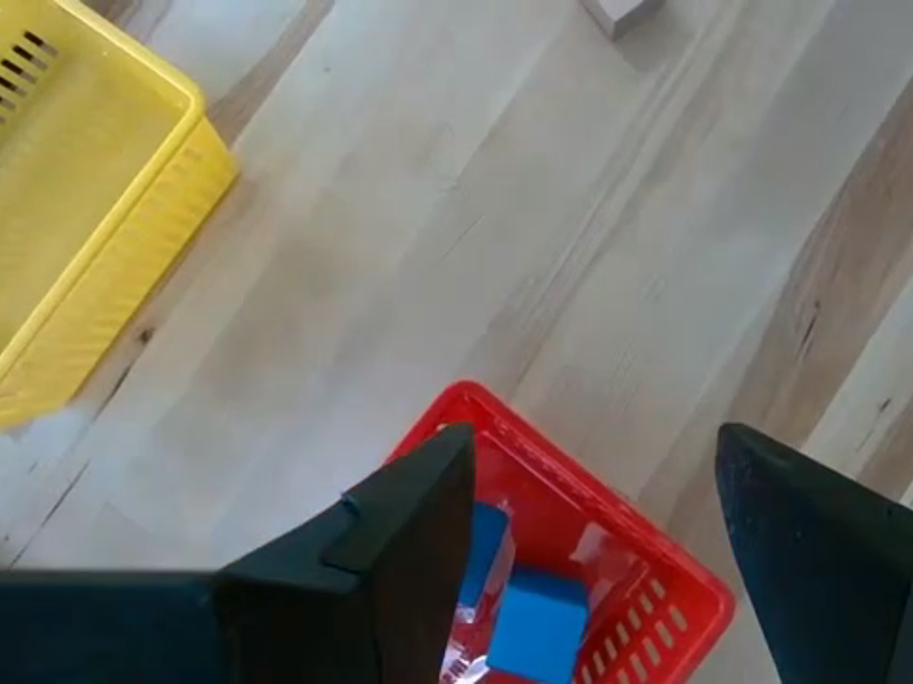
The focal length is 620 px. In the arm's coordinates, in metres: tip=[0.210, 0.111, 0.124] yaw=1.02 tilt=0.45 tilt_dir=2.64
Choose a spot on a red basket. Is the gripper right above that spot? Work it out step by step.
Red basket: pixel (662, 605)
Spot straight below the gripper: (585, 428)
Offset right in the image ≈ 0.027 m
Offset up in the image ≈ -0.062 m
Image right, in the arm's axes = (cos(yaw), sin(yaw)) = (cos(1.02), sin(1.02)) = (0.523, 0.852)
Image up, in the arm's axes = (-sin(yaw), cos(yaw)) = (-0.852, 0.523)
Move = offset right × image right + offset up × image up = 0.027 × (0.523, 0.852) + (-0.062) × (-0.852, 0.523) = (0.067, -0.009) m
New position = tip + move = (0.210, 0.111) + (0.067, -0.009) = (0.277, 0.102) m
Length of the move = √(0.067² + (-0.009)²) = 0.068 m
Lined up (within 0.02 m)? 0.068 ≥ 0.02, so no
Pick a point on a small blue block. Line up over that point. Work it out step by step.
Small blue block: pixel (543, 610)
Spot straight below the gripper: (585, 428)
Offset right in the image ≈ -0.016 m
Offset up in the image ≈ -0.063 m
Image right, in the arm's axes = (cos(yaw), sin(yaw)) = (cos(1.02), sin(1.02)) = (0.523, 0.852)
Image up, in the arm's axes = (-sin(yaw), cos(yaw)) = (-0.852, 0.523)
Move = offset right × image right + offset up × image up = -0.016 × (0.523, 0.852) + (-0.063) × (-0.852, 0.523) = (0.045, -0.047) m
New position = tip + move = (0.210, 0.111) + (0.045, -0.047) = (0.255, 0.064) m
Length of the move = √(0.045² + (-0.047)²) = 0.065 m
Lined up to begin with (within 0.02 m)? 0.065 ≥ 0.02, so no
